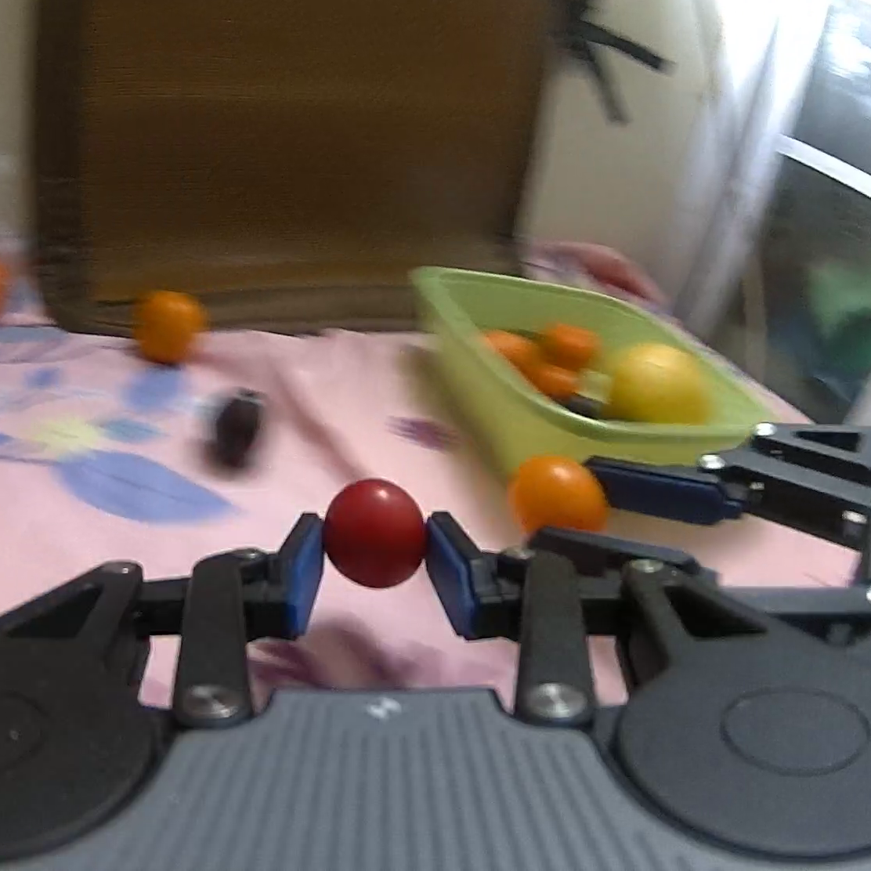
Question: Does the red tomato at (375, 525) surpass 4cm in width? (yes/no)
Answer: no

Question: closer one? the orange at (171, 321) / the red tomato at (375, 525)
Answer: The red tomato, by the look of it.

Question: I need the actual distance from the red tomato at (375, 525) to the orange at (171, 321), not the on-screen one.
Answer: My estimate is 0.181m.

